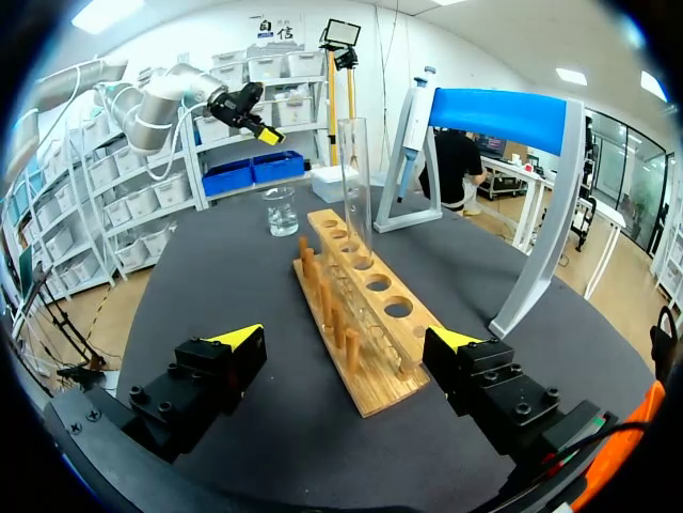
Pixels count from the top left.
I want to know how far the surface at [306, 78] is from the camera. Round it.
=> 139 cm.
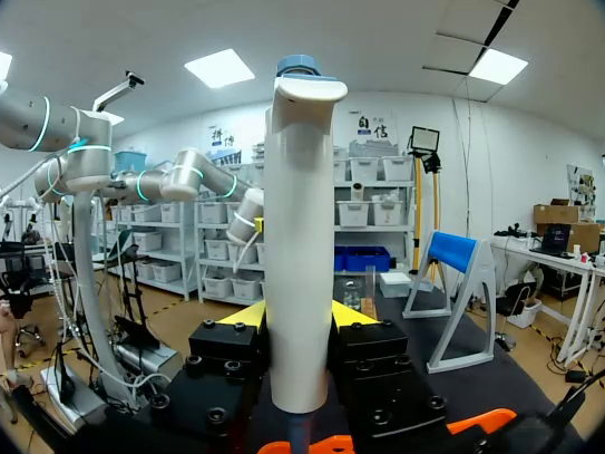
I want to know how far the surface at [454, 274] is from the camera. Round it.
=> 243 cm.
